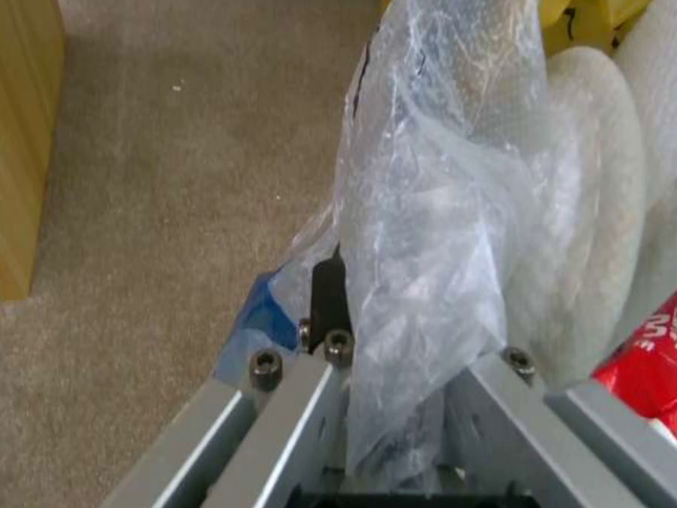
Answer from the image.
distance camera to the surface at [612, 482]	0.06 m.
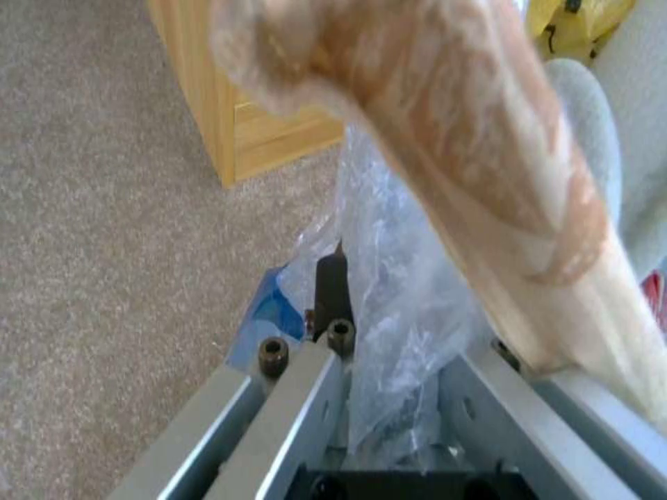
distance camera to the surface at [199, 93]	0.41 m.
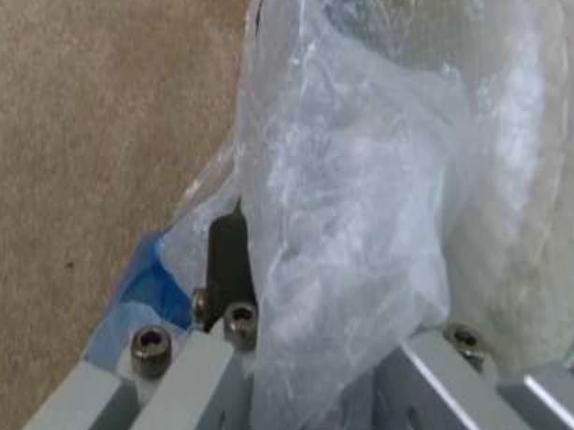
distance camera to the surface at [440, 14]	0.12 m.
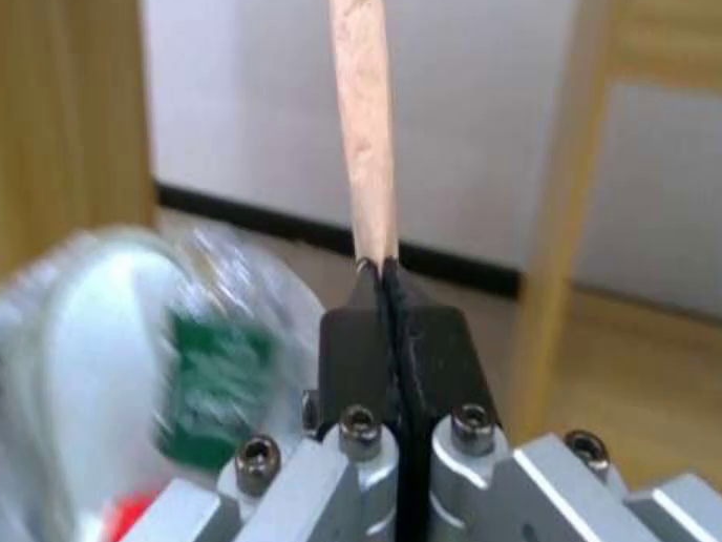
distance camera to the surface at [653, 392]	0.67 m.
